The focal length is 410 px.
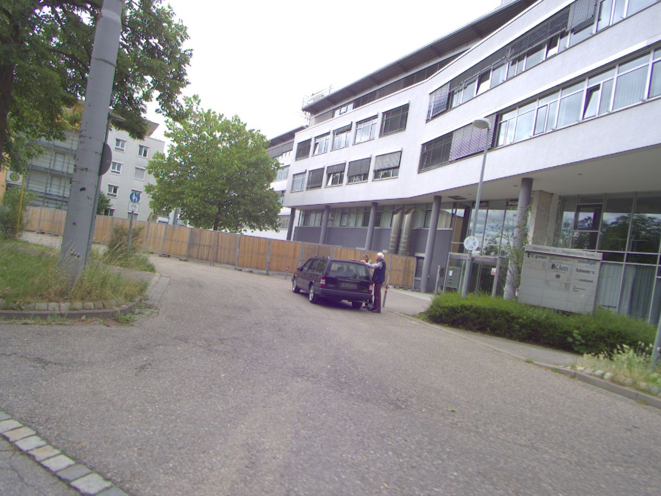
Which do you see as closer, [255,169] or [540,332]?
[540,332]

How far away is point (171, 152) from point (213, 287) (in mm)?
29626

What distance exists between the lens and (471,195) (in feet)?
85.7

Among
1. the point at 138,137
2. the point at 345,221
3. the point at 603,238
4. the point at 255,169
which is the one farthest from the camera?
the point at 345,221

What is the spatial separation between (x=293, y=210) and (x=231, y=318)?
39203 mm

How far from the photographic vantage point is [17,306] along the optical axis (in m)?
5.91

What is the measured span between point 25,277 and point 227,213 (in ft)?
101

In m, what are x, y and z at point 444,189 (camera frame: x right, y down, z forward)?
(7.02, -3.50, 25.89)

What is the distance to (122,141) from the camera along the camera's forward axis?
158ft

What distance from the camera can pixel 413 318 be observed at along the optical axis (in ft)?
41.3

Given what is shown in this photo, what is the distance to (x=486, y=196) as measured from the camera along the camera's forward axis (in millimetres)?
25740

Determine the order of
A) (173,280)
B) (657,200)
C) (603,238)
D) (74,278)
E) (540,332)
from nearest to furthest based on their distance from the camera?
(74,278) < (540,332) < (173,280) < (657,200) < (603,238)

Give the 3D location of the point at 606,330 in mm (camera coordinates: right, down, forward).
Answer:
(6609, 1900, 10153)

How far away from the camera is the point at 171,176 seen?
36543 mm

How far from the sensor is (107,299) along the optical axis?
693cm

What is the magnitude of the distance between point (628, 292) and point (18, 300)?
23.1 m

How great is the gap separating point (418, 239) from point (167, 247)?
18.1m

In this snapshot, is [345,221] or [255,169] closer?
[255,169]

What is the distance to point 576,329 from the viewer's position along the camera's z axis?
33.8ft

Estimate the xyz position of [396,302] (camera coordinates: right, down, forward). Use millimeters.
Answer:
(2824, 2258, 17596)

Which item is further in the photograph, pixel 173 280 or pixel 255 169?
pixel 255 169

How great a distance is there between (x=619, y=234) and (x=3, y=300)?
94.8 ft

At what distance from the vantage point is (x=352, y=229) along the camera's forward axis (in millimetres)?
38353
